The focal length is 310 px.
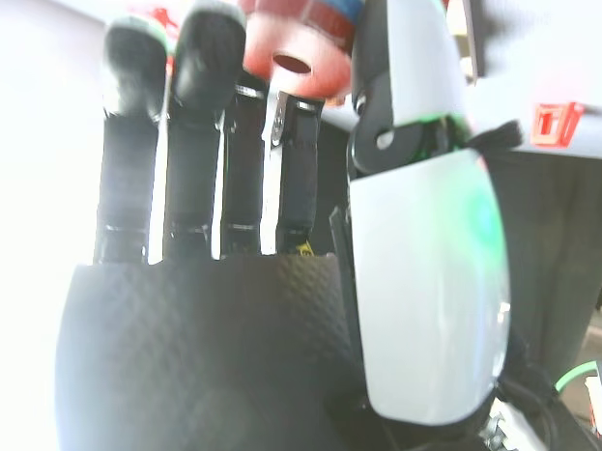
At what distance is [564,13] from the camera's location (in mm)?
157

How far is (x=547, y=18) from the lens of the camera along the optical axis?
6.51 inches

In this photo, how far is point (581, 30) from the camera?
16.7 cm

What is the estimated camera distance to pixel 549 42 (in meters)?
0.19

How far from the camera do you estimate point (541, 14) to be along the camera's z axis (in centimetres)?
16.3

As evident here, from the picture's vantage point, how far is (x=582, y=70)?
21.0cm

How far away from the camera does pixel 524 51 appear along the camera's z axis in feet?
0.68

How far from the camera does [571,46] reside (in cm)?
18.6

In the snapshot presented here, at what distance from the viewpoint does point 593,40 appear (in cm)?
17.3
